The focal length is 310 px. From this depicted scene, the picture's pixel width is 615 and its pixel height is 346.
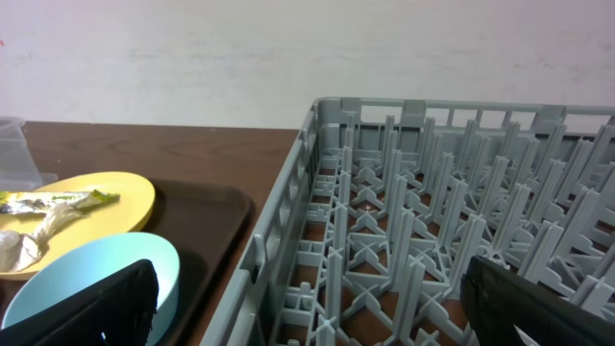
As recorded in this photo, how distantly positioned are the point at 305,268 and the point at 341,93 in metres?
0.356

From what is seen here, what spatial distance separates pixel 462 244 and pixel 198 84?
52.6cm

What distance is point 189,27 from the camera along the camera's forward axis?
0.545 m

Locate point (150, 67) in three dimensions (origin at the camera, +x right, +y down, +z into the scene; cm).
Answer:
(-29.4, -19.8, 59.1)

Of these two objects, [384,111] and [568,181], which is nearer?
[568,181]

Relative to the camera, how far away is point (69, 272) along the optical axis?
0.877 ft

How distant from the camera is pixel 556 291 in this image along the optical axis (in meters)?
0.279

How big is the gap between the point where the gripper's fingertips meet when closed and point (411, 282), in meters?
0.141

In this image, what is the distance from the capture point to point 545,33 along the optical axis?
492mm

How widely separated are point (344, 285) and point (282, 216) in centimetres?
8.7

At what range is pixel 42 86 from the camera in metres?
0.642

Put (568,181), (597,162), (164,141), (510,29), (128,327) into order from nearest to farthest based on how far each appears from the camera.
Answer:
(128,327)
(568,181)
(597,162)
(510,29)
(164,141)

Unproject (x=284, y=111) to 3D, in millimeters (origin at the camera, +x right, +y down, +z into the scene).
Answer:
(-37, -116, 597)

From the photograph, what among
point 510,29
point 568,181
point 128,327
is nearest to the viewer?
point 128,327

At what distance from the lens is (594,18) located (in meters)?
0.476

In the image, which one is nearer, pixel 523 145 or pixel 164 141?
pixel 523 145

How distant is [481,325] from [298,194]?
24.8cm

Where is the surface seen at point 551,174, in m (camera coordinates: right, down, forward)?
(0.254, 0.003, 0.319)

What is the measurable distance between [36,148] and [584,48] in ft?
3.140

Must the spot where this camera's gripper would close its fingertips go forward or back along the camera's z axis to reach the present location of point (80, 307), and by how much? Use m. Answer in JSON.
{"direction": "back", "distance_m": 0.030}

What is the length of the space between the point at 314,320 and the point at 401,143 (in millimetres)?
315

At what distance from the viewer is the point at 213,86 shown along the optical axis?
592mm

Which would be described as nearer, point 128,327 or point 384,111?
point 128,327

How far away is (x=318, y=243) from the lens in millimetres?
325

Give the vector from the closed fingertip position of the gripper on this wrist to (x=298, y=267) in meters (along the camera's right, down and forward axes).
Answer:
(-0.006, 0.062, 0.219)

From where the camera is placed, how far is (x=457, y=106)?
457mm

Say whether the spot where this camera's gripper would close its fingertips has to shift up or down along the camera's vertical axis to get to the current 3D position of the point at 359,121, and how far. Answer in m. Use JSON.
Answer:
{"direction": "up", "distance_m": 0.112}
